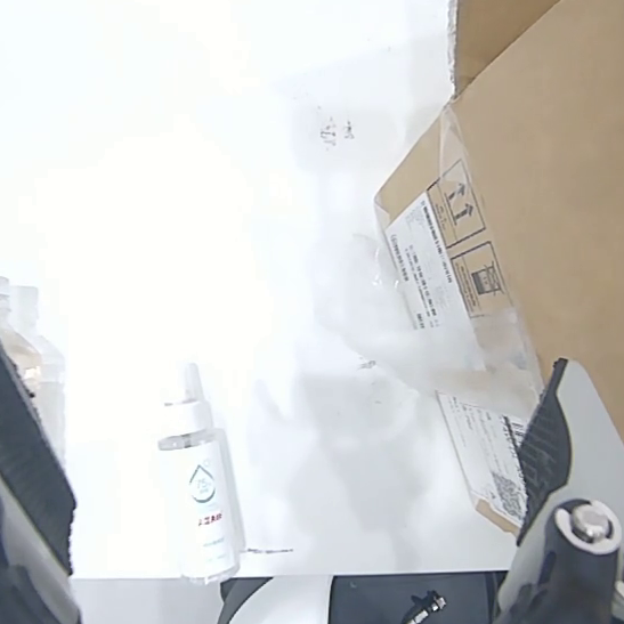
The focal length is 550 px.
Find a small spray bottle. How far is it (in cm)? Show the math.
Position in the image: (192, 452)
Edges: (174, 379), (214, 582)
Apparent size = sqrt((214 - 174)^2 + (582 - 379)^2) = 207 px
Physical size: about 13.1 cm
Distance = focal length * physical size / apparent size = 550 * 13.1 / 207 = 34.8 cm
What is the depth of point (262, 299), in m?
0.38
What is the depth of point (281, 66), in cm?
38.6
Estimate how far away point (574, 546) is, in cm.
8.0
